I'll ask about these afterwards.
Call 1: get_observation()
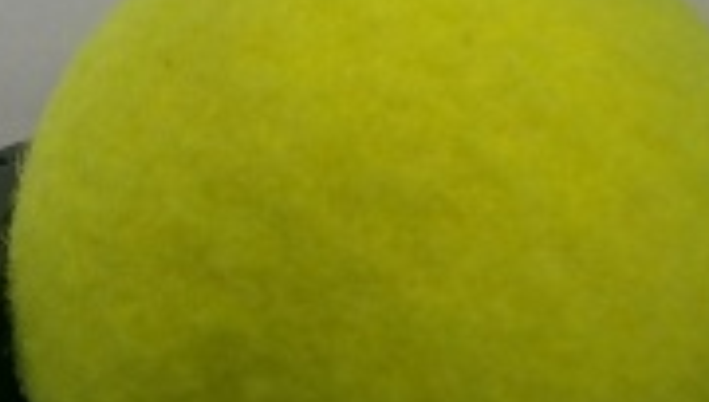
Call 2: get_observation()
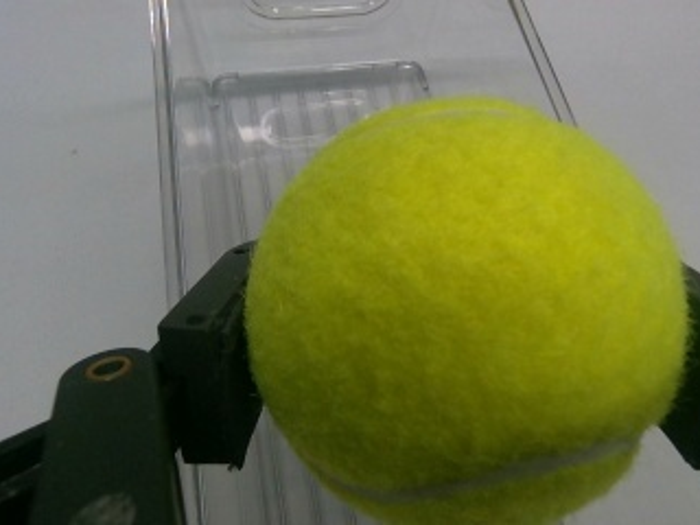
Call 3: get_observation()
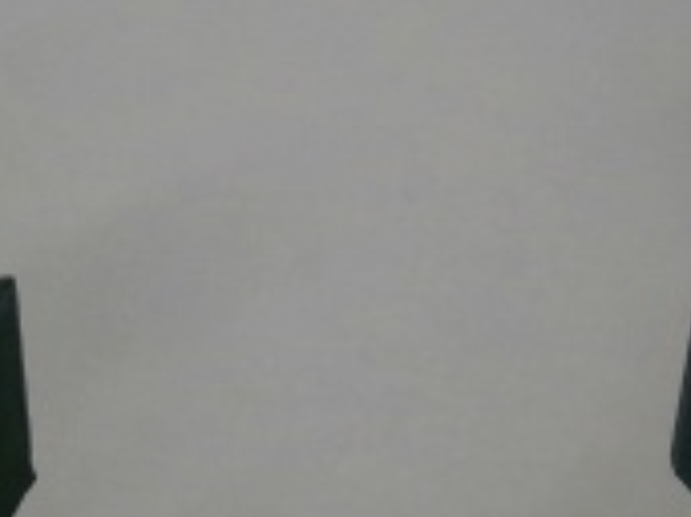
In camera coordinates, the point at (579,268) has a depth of 0.272 metres.
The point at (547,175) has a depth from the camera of 0.285 metres.
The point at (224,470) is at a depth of 0.201 metres.
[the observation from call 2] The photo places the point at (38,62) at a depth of 0.212 metres.
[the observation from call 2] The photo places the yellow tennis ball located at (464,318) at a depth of 0.053 metres.
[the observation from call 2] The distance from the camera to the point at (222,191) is 0.193 metres.
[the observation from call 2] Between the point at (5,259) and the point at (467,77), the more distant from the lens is the point at (467,77).
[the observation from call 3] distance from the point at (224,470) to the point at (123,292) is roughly 0.050 metres
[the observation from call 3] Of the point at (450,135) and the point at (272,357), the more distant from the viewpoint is the point at (450,135).
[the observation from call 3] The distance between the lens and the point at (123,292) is 0.212 metres.
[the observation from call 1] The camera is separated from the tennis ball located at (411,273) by 0.049 metres.
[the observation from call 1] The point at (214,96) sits 0.052 metres from the camera.
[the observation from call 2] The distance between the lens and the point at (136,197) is 0.190 metres.
